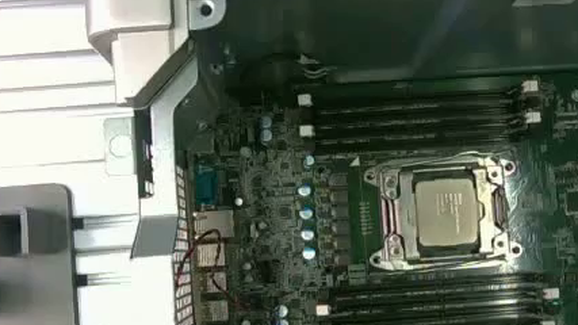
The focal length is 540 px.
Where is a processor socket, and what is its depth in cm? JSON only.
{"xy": [444, 209], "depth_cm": 35.2}
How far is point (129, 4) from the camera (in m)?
0.209
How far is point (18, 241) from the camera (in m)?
0.358
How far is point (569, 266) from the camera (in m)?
0.360
